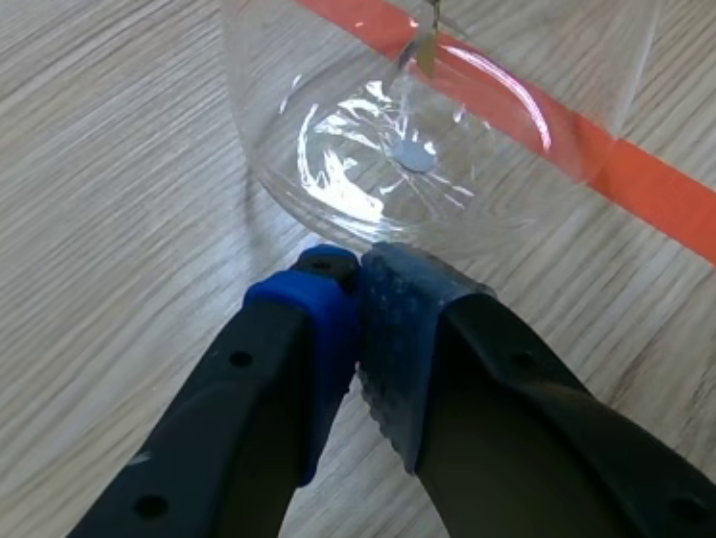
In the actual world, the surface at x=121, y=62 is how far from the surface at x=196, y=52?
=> 0.023 m
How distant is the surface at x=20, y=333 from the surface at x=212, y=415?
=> 0.102 m
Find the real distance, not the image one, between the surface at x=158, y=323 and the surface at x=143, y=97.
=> 0.076 m
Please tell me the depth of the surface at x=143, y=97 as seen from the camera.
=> 0.216 m
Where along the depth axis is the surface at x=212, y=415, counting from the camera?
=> 0.095 m
